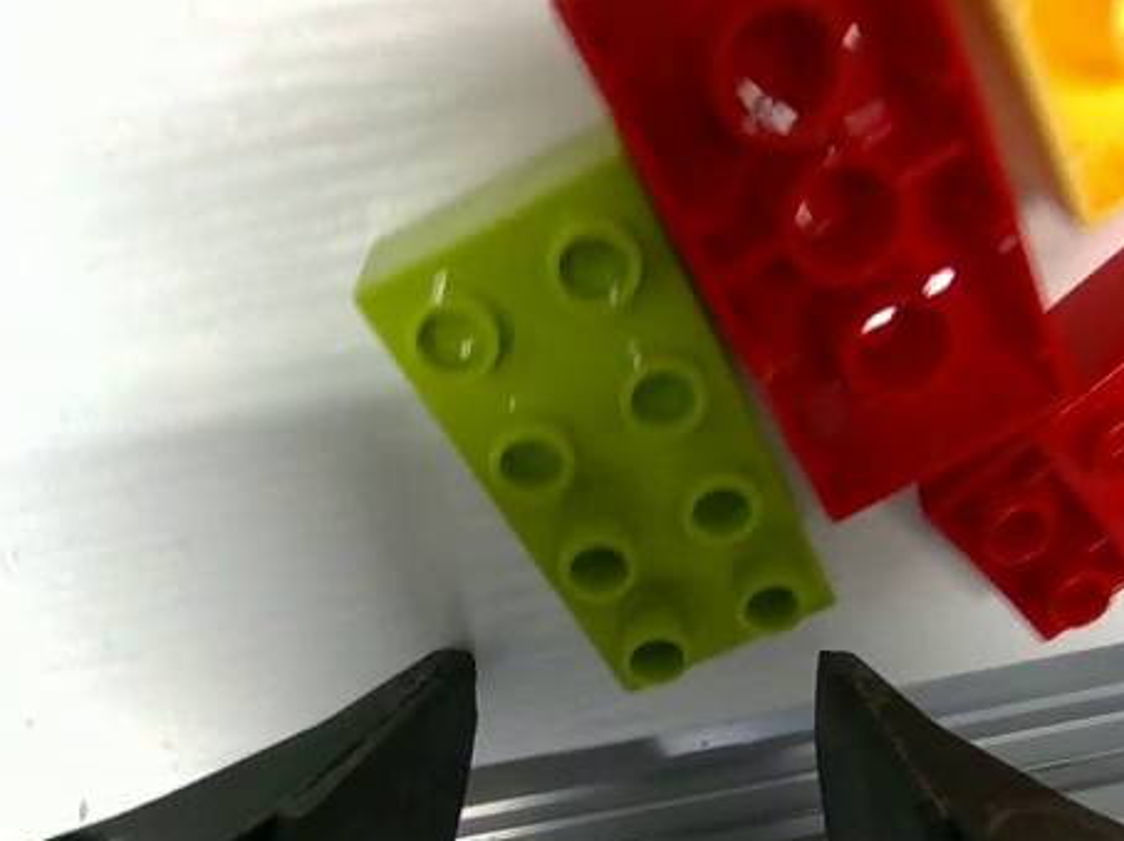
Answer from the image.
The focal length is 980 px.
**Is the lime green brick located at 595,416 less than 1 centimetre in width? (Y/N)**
N

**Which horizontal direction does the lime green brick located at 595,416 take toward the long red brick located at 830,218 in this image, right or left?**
Right

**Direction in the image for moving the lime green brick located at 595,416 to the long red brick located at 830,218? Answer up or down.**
Up

